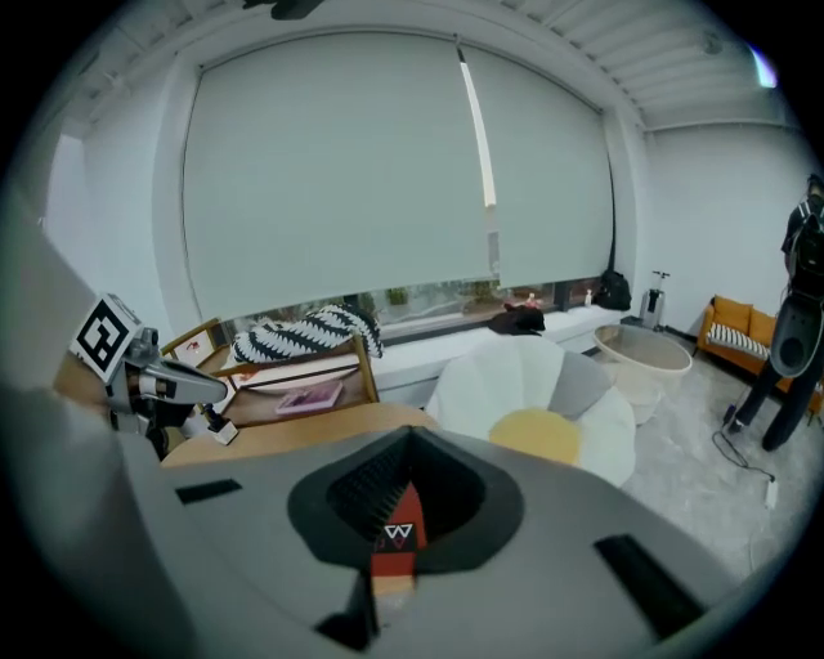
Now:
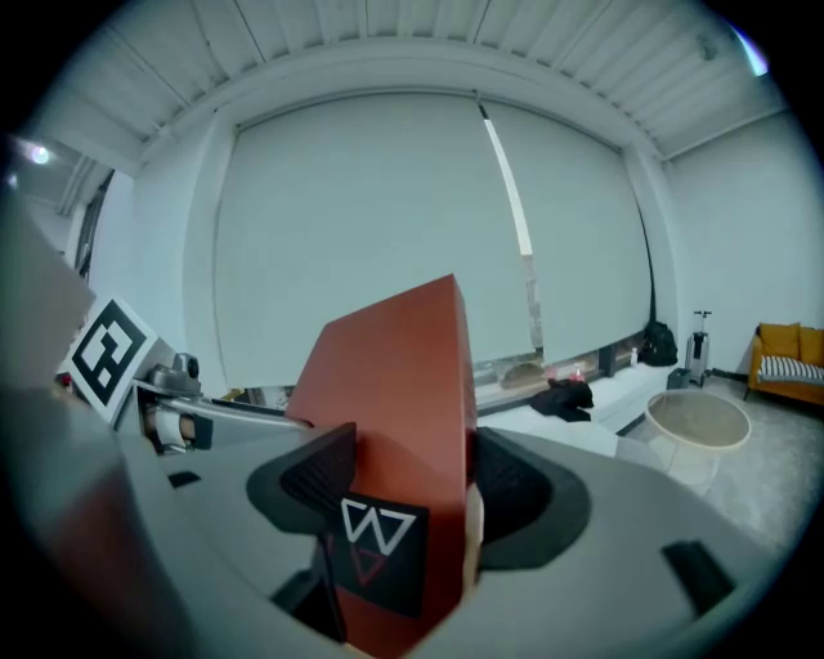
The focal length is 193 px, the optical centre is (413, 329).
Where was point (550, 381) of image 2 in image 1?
[506, 306]
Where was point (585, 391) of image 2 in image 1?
[537, 315]
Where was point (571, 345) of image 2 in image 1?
[526, 276]
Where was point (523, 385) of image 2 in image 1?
[482, 312]
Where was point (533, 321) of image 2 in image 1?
[491, 250]
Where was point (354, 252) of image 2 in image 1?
[323, 181]
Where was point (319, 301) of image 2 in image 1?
[290, 229]
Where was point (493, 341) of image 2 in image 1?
[454, 266]
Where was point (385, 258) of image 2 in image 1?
[353, 185]
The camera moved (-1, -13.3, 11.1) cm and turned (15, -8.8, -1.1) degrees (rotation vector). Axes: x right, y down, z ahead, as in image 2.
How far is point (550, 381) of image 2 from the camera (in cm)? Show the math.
In image 1: (506, 306)
Lens distortion: too large to triangulate
Depth by eye ≈ 99.2 cm
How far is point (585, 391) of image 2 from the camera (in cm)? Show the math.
In image 1: (537, 315)
Lens distortion: too large to triangulate
Depth by eye ≈ 84.2 cm
